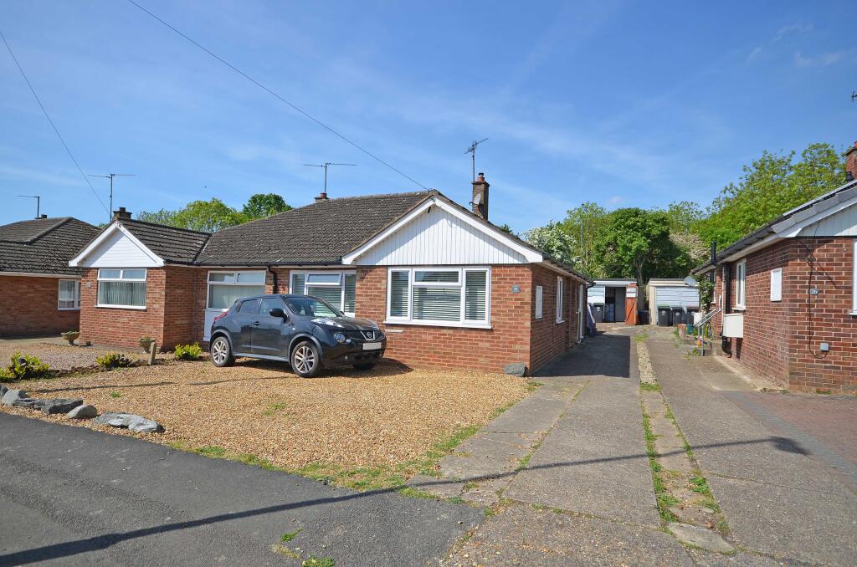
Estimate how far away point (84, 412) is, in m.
5.180
